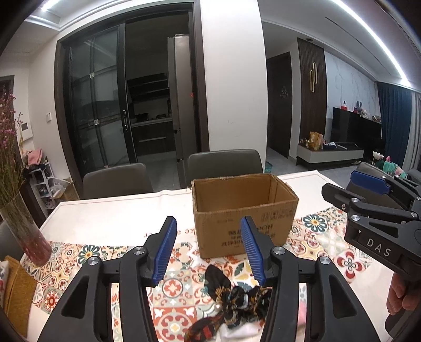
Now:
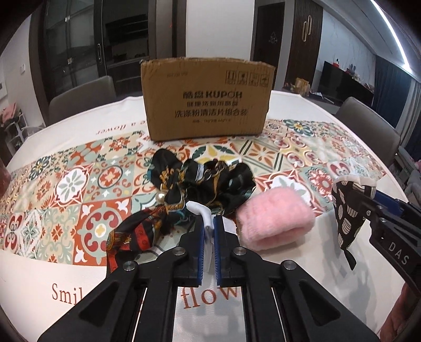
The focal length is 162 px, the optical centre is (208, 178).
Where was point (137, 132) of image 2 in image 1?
[185, 244]
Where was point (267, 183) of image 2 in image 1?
hidden
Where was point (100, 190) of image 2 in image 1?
[167, 299]
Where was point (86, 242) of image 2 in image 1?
[164, 334]
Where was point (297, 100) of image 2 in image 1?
[315, 180]
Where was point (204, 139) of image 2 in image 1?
[241, 255]
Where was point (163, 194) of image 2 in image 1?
[219, 305]
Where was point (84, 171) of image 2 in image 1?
hidden
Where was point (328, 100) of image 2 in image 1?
[341, 146]
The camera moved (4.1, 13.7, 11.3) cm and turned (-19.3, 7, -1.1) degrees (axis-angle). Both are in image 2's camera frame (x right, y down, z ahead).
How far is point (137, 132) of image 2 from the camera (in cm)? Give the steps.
Same point in image 1: (185, 244)
Lens distortion: too large to triangulate
Depth by eye ≈ 33.1 cm
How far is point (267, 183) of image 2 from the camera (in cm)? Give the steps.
Same point in image 1: hidden, so can't triangulate
Depth by eye ≈ 23.6 cm
